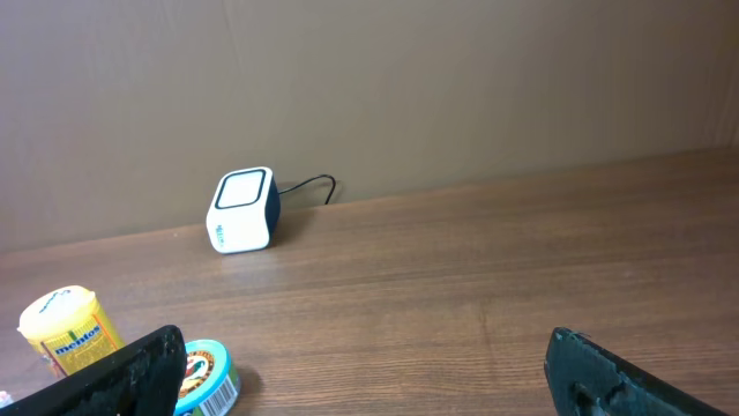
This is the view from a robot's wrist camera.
In the end effector frame, what up/down move lines me up with the small printed barcode @ (222,394)? Report lengths in cm. A rough figure will do.
=> 19 centimeters down relative to the gripper axis.
Along the approach axis only, how far from the fingertips to the yellow bottle @ (67,329)? Report lengths in cm. A rough figure will do.
=> It's 17 centimeters.
So how far away from us is the small printed barcode @ (222,394) in this picture? Report lengths in cm. A rough figure will do.
=> The camera is 30 centimeters from the small printed barcode @ (222,394).
Which way is the small printed barcode @ (222,394) from the fingertips, left or right, and how far? Report lengths in cm. A rough figure will do.
=> Roughly 11 centimeters to the left for the small printed barcode @ (222,394).
